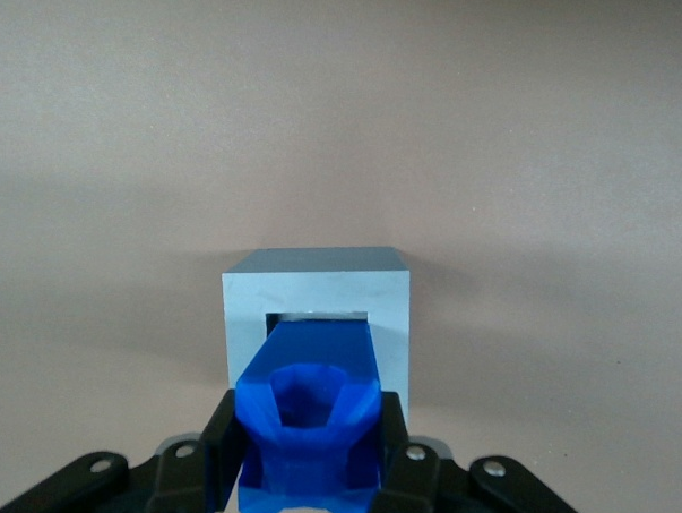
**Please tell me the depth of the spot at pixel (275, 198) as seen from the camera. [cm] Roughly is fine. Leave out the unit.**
28

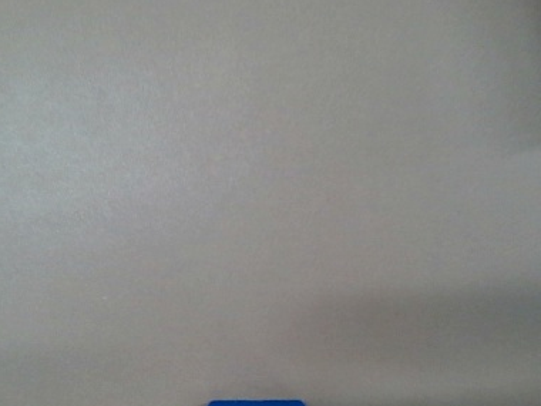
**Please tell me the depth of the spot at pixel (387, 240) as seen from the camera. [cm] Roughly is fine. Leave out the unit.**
24

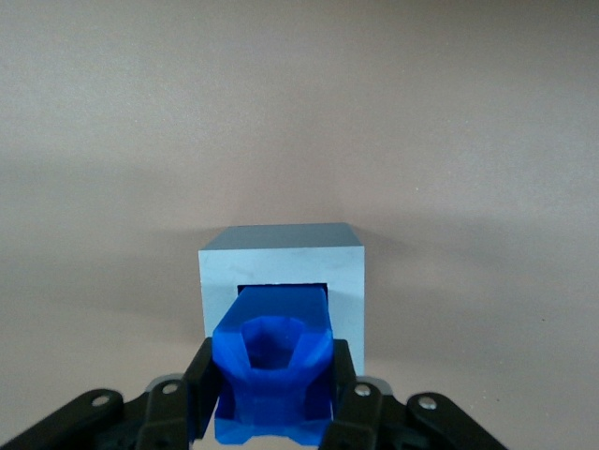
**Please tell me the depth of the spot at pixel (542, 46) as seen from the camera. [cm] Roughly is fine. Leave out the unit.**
25

